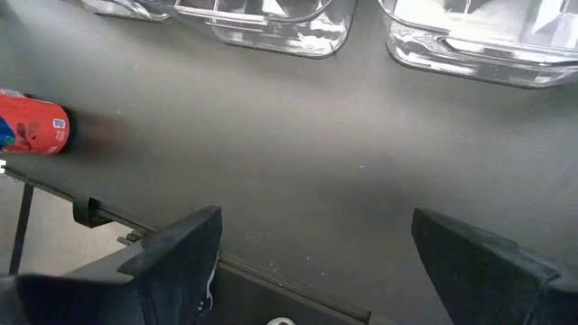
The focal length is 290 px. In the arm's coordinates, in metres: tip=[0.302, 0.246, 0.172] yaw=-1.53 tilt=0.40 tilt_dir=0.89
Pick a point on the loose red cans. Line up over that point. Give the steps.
Loose red cans: at (32, 135)
Where the gripper would land: (357, 166)
Gap right in the image ~ -0.352 m
Gap up in the image ~ 0.028 m
Image right, in the arm's axes = (cos(yaw), sin(yaw)) = (cos(-1.53), sin(-1.53)) = (0.041, -0.999)
Image up, in the arm's axes = (-sin(yaw), cos(yaw)) = (0.999, 0.041)
Move = gap right * image right + gap up * image up = -0.352 * (0.041, -0.999) + 0.028 * (0.999, 0.041) = (0.014, 0.353) m
Target = tip + move = (0.302, 0.246) + (0.014, 0.353) = (0.316, 0.599) m
Distance to move = sqrt(0.014**2 + 0.353**2) = 0.353 m
Lined up already (within 0.02 m)? 0.353 >= 0.02, so no
